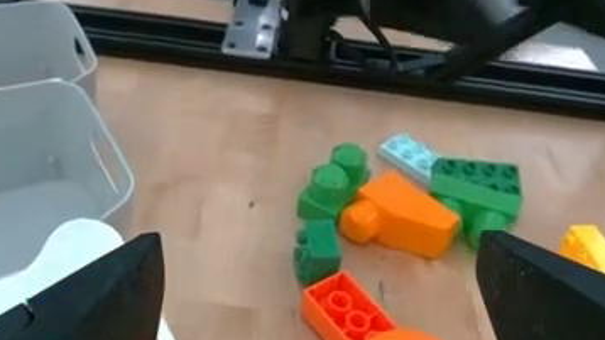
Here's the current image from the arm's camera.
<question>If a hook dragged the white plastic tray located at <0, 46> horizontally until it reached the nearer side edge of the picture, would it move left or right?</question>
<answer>left</answer>
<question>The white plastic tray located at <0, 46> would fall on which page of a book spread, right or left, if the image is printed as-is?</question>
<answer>left</answer>
